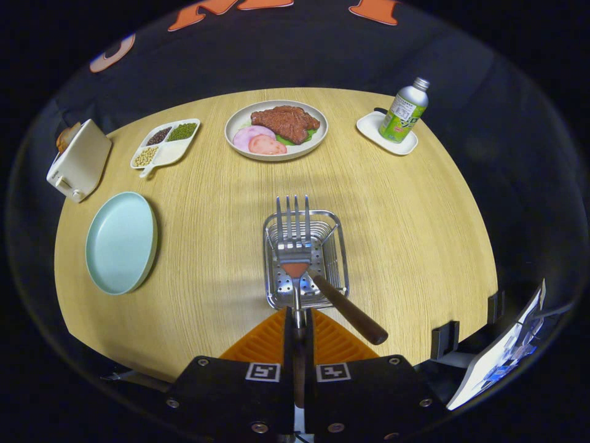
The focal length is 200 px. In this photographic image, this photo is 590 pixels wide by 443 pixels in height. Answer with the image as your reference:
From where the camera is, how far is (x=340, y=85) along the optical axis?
0.501 meters

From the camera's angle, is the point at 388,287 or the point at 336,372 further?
the point at 388,287

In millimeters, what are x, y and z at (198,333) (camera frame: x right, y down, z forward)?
(-149, 192, 235)

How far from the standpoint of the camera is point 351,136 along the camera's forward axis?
1.255ft

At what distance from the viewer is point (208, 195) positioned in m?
0.318

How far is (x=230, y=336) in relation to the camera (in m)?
0.237

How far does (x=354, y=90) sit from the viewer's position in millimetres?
484

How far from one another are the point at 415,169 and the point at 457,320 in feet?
1.204

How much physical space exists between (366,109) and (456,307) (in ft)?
1.885

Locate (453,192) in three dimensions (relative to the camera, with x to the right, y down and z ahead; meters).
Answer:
(0.354, -0.080, 0.343)

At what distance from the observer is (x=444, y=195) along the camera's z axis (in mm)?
338

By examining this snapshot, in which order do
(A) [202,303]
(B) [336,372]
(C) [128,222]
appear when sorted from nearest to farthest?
(B) [336,372] < (A) [202,303] < (C) [128,222]

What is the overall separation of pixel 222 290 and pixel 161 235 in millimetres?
153

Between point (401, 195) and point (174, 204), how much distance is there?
0.409 m

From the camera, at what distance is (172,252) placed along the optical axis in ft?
0.920

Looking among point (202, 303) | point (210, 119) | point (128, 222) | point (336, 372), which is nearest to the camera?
point (336, 372)

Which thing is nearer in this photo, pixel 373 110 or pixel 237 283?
pixel 237 283

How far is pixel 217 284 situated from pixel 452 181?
1.741 feet

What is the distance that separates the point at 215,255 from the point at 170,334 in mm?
179

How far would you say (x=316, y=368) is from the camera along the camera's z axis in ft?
0.202

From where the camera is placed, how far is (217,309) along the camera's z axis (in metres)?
0.252

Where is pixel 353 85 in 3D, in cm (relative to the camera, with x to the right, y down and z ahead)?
(18.6, -52.0, 49.7)

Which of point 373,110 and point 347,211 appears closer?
point 347,211
